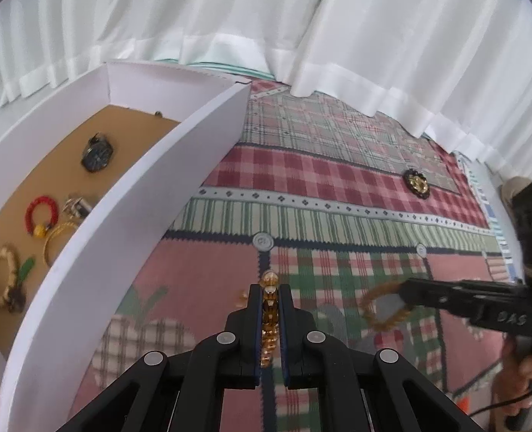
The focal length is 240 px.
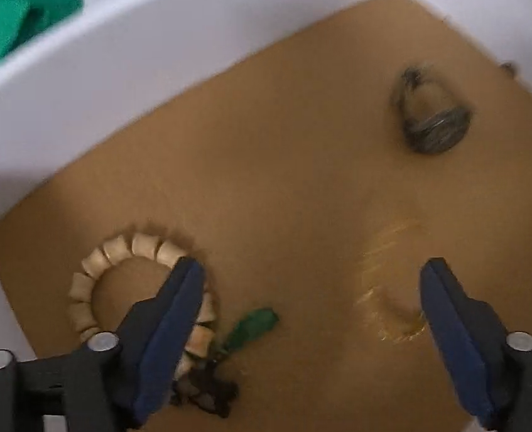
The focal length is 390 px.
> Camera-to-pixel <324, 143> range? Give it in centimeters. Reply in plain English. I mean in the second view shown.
Depth: 25.5cm.
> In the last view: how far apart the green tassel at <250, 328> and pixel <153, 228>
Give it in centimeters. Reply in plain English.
It comes to 8.3cm.
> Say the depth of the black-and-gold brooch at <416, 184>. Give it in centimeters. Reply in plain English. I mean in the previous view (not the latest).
About 38.6cm.
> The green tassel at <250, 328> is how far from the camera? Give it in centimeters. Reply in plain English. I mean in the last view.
About 20.4cm from the camera.
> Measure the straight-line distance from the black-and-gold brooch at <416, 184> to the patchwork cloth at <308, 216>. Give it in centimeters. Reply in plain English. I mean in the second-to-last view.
Straight line: 26.1cm.
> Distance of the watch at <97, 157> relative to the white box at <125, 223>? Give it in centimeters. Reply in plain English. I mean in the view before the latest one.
The distance is about 17.7cm.
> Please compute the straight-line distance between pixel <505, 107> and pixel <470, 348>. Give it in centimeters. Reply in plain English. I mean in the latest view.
Close to 28.3cm.
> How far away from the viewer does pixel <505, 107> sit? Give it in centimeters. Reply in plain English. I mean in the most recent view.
It's roughly 27.5cm from the lens.
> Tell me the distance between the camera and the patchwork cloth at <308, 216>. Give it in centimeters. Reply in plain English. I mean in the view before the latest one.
It's 29.4cm away.
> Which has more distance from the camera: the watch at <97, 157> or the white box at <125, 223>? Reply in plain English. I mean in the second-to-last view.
The watch sits farther back.
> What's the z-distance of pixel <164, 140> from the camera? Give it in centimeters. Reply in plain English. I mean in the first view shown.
Approximately 18.3cm.
